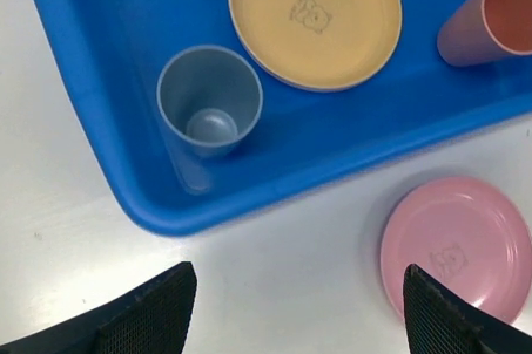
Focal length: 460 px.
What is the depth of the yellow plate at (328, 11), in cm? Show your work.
Real span: about 19.7 cm
Endpoints: (230, 11), (401, 11)
Span in the image = 401 - 230 = 171 px
Distance = focal length * real span / span in the image = 460 * 19.7 / 171 = 53.0 cm
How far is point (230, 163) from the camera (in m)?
0.51
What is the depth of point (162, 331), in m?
0.12
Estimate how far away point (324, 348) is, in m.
0.52
